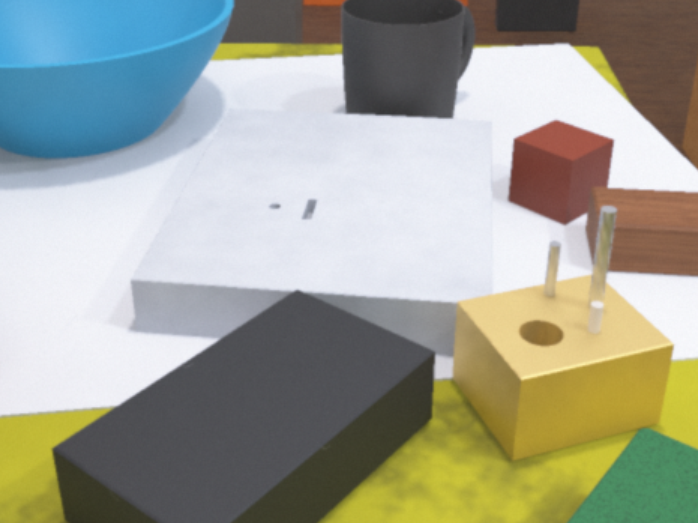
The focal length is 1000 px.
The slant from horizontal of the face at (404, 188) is 0°.
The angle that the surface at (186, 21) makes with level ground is 59°.
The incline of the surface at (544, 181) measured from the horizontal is 90°.
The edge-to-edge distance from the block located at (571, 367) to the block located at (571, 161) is 108 millimetres.
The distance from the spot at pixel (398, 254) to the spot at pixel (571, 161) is 120 millimetres.
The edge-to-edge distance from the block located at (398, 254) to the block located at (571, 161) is 11 millimetres.
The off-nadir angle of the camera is 59°.
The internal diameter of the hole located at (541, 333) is 17 millimetres.
